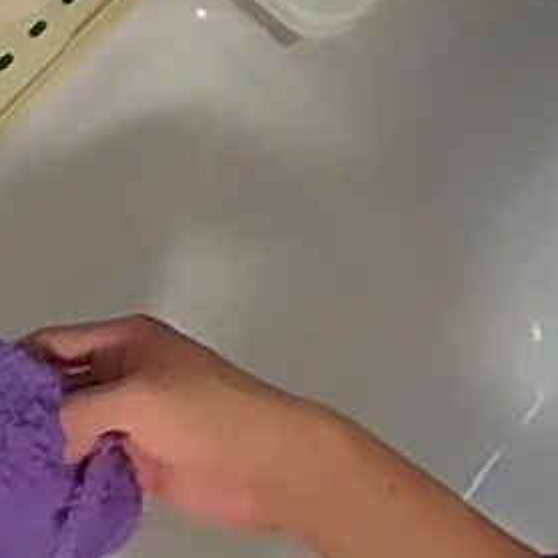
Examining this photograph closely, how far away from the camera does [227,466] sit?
1.587 feet

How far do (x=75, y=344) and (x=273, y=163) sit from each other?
0.258 metres

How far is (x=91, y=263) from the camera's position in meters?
0.765

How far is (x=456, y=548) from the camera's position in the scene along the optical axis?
466mm

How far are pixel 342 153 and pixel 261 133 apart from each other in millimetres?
50

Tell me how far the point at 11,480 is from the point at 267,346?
0.302 meters

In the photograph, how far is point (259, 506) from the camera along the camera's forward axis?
0.488m

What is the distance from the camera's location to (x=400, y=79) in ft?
2.307

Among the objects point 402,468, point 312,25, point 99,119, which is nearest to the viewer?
point 402,468

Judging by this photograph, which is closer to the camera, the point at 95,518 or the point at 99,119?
the point at 95,518

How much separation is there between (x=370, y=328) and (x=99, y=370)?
0.923 feet

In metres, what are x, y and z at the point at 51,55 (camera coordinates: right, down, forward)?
(-0.121, -0.119, 0.611)

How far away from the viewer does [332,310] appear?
2.514 ft

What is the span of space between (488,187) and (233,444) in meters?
0.302

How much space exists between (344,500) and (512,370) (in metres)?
0.287

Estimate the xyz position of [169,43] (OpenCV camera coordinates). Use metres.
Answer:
(-0.062, -0.136, 0.669)

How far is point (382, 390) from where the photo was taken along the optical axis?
2.536 ft

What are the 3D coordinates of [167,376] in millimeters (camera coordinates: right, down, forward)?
(-45, 39, 482)

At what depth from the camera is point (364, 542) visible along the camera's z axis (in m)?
0.474

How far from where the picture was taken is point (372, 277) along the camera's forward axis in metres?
0.750

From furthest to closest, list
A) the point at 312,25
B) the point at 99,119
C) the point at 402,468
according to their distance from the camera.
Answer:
the point at 99,119 → the point at 312,25 → the point at 402,468

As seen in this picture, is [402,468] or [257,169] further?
[257,169]
